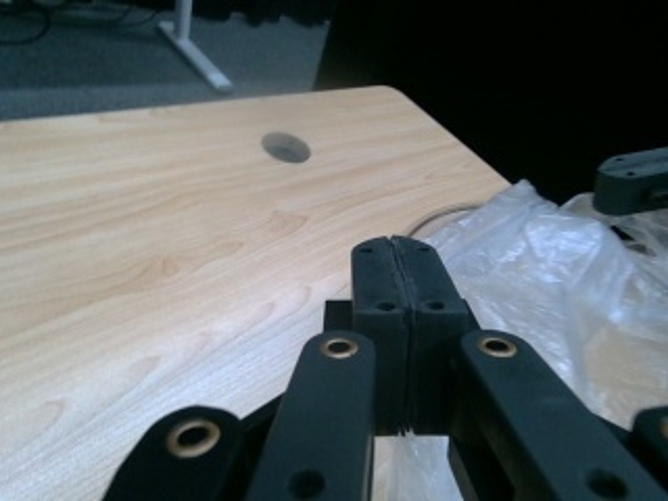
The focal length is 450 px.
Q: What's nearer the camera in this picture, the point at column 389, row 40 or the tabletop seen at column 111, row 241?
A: tabletop seen at column 111, row 241
